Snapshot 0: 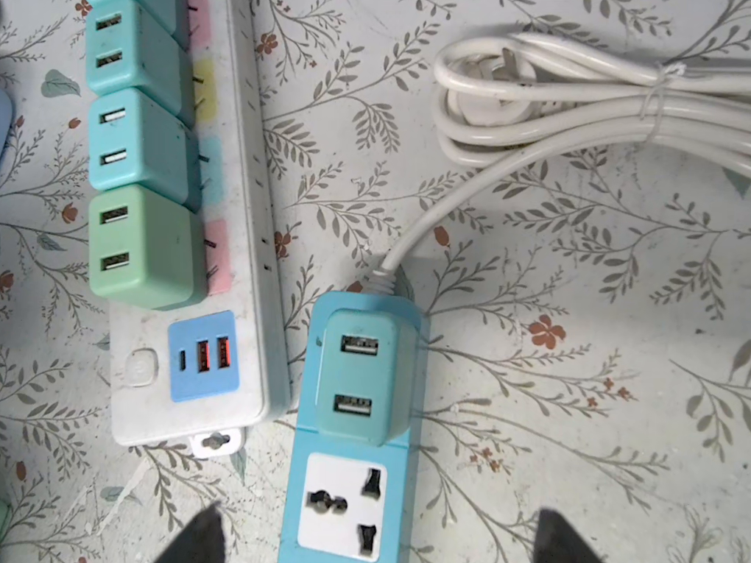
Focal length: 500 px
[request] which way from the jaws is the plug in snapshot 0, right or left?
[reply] left
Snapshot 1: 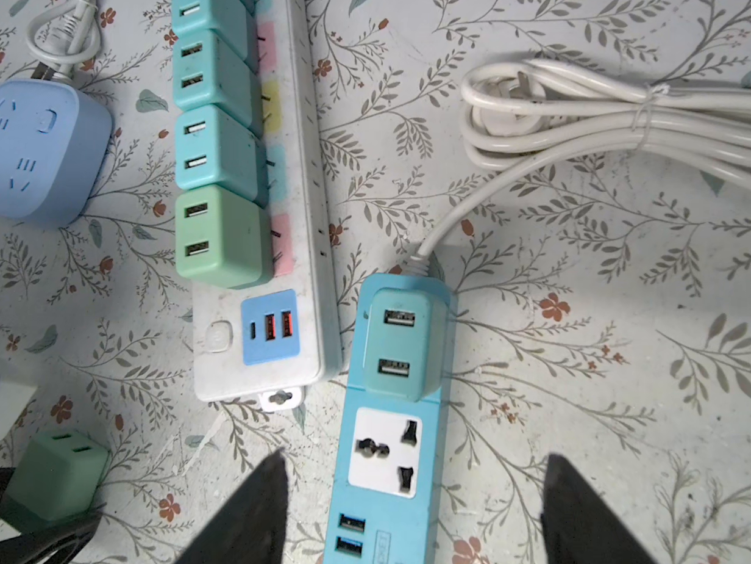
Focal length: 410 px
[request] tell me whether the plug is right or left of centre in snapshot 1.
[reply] left
